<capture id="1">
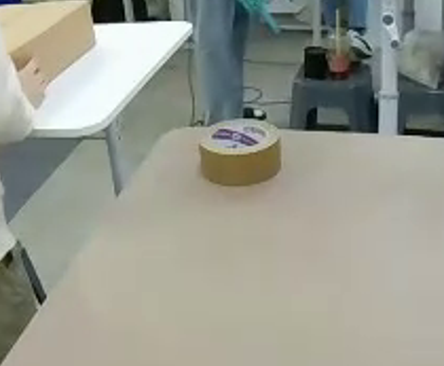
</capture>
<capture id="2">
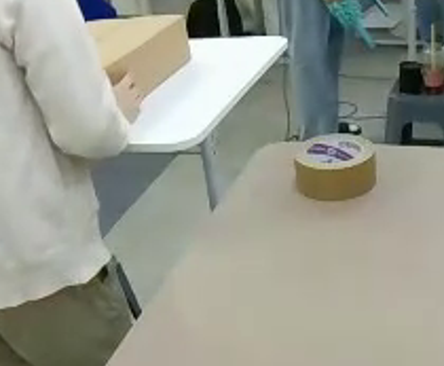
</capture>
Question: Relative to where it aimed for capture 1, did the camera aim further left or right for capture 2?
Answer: left

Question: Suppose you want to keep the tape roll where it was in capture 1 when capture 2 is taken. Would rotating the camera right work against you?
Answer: no

